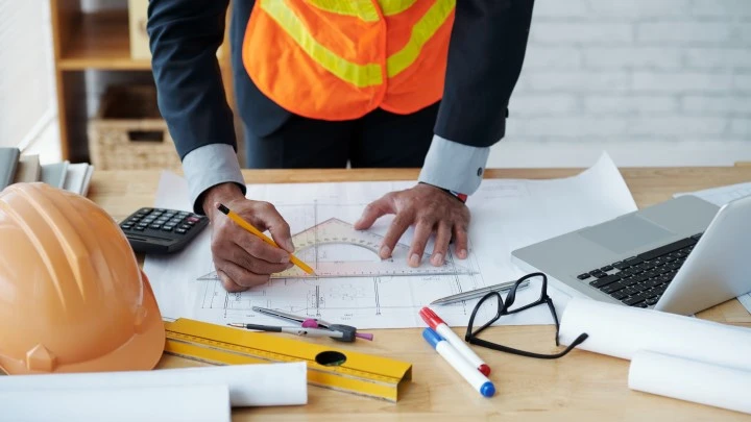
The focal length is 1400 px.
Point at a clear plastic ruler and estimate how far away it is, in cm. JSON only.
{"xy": [355, 268], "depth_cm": 153.4}
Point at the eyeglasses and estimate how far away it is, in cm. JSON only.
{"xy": [507, 309], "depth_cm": 143.9}
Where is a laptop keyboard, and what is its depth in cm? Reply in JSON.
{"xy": [642, 273], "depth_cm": 150.2}
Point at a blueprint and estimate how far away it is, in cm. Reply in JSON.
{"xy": [361, 264], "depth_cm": 154.6}
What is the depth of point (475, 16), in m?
1.70
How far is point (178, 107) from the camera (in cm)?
163.4
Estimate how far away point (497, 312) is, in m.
1.44
